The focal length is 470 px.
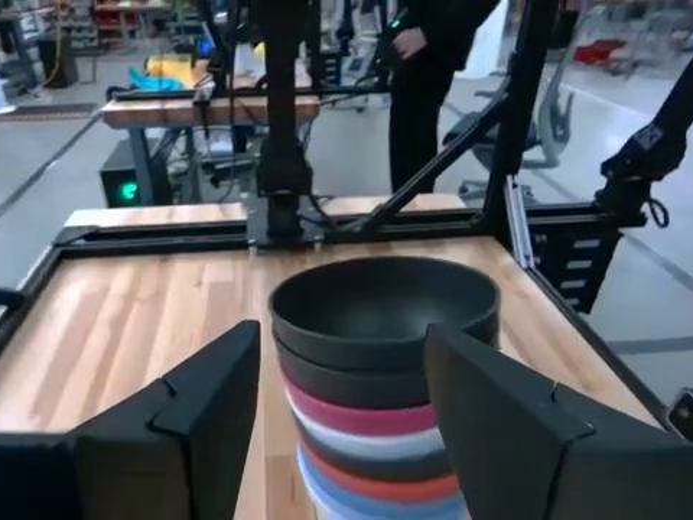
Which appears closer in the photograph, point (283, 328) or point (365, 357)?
point (365, 357)

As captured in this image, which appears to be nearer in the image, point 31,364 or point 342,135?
point 31,364

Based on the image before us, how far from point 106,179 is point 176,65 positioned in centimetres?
62.4

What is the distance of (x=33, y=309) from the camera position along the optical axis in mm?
615

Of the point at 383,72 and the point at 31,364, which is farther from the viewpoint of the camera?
the point at 383,72

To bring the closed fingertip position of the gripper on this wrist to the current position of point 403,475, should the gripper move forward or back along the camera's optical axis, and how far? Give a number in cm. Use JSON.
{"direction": "forward", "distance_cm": 17.0}

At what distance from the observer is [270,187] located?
2.322ft

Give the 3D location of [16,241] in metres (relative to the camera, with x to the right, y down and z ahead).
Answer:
(-1.874, -0.103, 2.490)

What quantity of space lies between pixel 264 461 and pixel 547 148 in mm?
2627

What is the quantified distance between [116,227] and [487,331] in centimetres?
72.0

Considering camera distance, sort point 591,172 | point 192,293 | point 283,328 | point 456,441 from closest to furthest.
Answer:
point 456,441
point 283,328
point 192,293
point 591,172

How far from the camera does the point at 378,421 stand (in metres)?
0.265

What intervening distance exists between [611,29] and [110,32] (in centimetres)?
532.4

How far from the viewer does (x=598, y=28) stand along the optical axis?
501.7 centimetres

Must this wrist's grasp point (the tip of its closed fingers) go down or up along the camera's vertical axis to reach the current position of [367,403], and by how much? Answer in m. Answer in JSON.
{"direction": "down", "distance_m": 0.060}

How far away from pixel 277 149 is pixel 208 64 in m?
1.633

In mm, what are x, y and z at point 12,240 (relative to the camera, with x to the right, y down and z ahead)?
(-1911, -112, 2505)

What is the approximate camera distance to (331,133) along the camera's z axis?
168.11 inches

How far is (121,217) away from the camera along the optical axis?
0.841m

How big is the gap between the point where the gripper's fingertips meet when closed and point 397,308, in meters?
0.264

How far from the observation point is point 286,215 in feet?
2.506

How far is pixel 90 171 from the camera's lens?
134.98 inches

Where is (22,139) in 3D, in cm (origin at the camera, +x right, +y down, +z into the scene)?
(-296.3, -110.4, 401.5)

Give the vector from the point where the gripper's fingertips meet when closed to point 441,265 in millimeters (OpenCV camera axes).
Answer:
(68, -16, 242)

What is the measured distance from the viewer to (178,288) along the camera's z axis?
2.215ft

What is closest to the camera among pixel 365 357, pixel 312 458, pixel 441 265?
pixel 365 357
